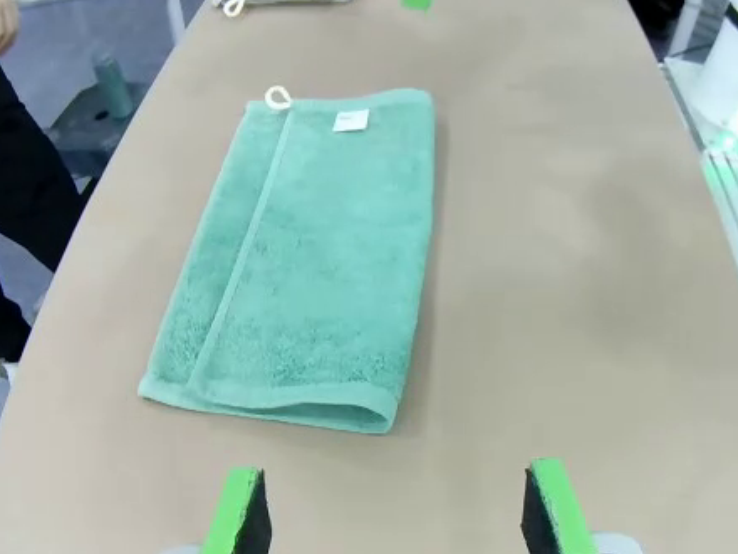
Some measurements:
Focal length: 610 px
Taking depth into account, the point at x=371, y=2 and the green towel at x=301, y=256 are 17.3 inches apart.
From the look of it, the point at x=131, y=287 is 18.6 inches from the camera.
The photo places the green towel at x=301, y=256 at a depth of 19.1 inches.
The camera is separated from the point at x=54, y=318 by 18.0 inches.
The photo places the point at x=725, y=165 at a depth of 30.2 inches.
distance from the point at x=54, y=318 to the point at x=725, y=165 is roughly 33.6 inches
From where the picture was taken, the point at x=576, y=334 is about 17.3 inches away.
